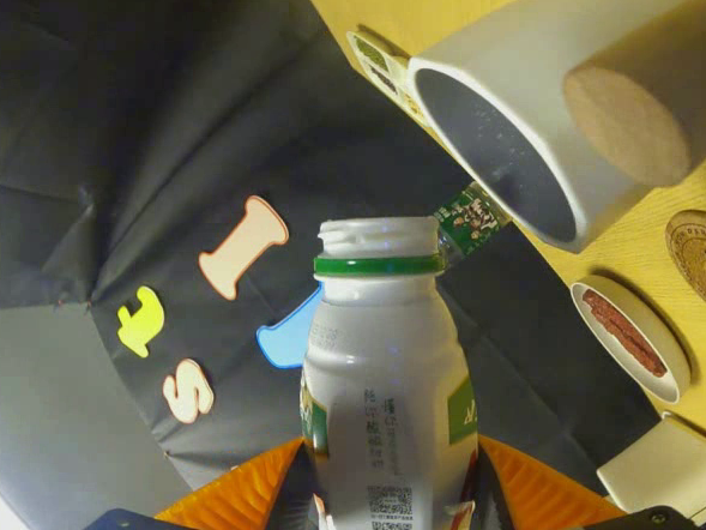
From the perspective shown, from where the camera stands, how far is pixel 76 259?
1069mm

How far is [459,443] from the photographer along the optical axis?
0.324 feet

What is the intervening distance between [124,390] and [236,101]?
1162 millimetres

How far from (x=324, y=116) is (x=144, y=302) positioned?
0.820m

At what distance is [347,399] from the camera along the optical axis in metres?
0.097

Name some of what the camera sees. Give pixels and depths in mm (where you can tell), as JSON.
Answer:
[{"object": "uncapped bottle", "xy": [388, 415], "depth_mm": 93}, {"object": "cup", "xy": [541, 115]}]

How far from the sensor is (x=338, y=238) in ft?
0.342

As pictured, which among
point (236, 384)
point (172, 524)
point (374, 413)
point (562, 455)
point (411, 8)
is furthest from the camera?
point (236, 384)

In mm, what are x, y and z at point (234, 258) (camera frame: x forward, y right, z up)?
(985, -307, 22)

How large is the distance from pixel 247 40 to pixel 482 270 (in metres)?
0.788

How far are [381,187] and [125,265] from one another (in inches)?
33.93

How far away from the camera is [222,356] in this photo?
996mm

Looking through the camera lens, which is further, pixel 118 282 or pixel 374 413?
pixel 118 282

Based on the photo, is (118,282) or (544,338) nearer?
(544,338)

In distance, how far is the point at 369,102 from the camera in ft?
2.836

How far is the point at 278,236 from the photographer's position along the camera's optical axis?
0.941m

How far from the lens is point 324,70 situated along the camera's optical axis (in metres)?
0.858

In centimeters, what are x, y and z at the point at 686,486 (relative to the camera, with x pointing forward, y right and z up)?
(24.0, 35.7, -27.6)
